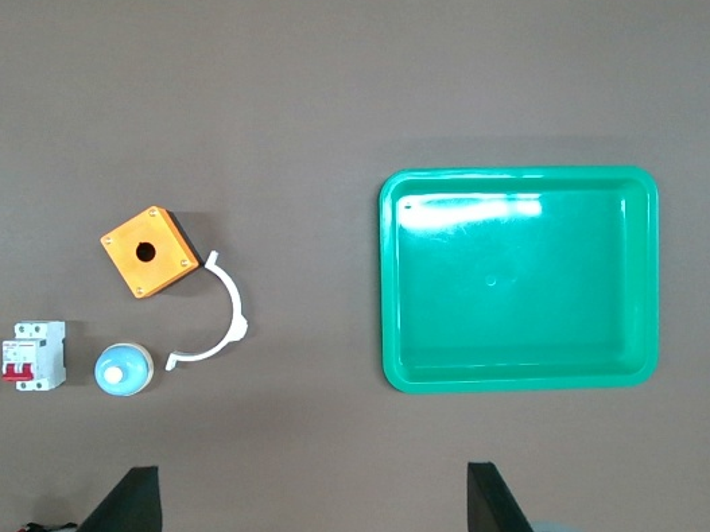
- I want to know how far the blue dome at x=123, y=369 is from the green tray at x=520, y=377. [cm]
- It's about 46.5cm.
- I'm curious how wide the blue dome is. [cm]
- Around 6.3cm across.
- Give the depth of the blue dome relative to the camera. [cm]
- Somewhere near 59.6cm.
